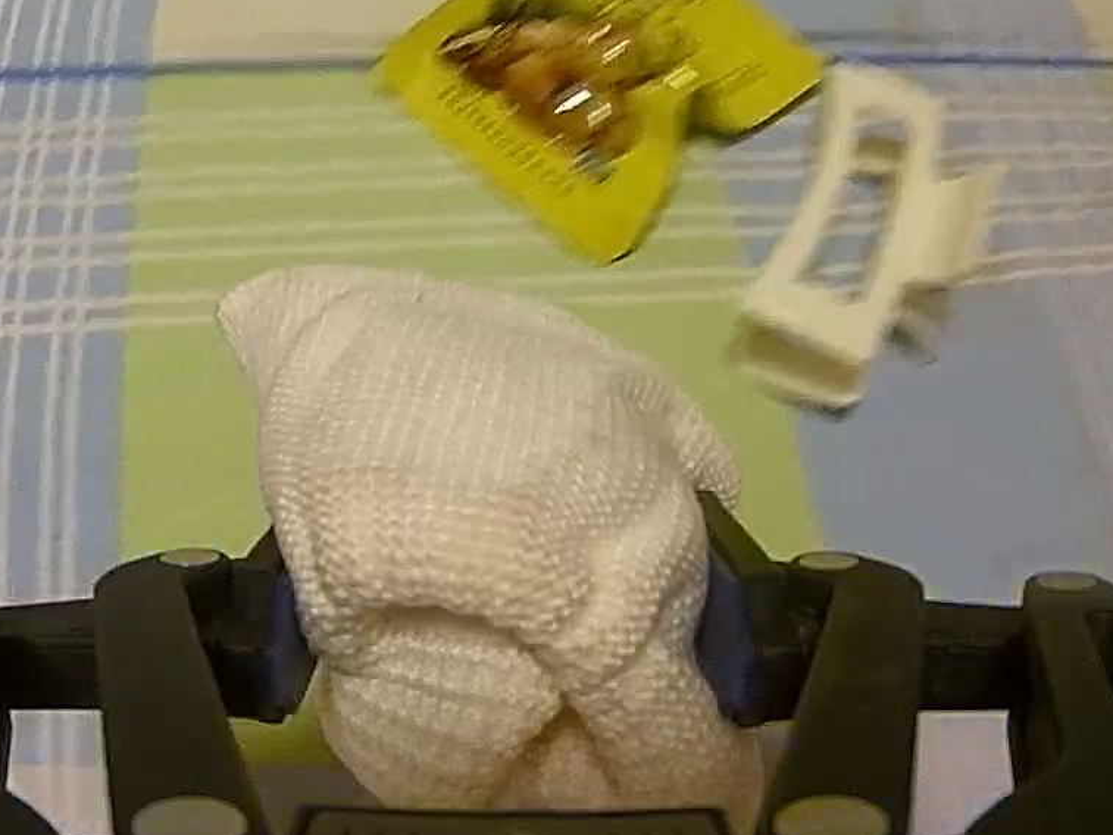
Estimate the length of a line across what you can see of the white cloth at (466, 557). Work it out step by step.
Real size ~ 4.6 cm
Edge pixels: (291, 572), (703, 537)
Apparent size = sqrt((703 - 291)**2 + (572 - 537)**2) = 413 px
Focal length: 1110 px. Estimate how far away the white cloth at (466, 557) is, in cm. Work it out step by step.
Distance = focal length * real size / apparent size = 1110 * 4.6 / 413 = 12.4 cm
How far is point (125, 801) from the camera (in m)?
0.062
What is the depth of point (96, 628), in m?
0.088
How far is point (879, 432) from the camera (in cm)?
24.5
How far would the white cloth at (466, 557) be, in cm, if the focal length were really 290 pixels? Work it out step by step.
Distance = focal length * real size / apparent size = 290 * 4.6 / 413 = 3.2 cm
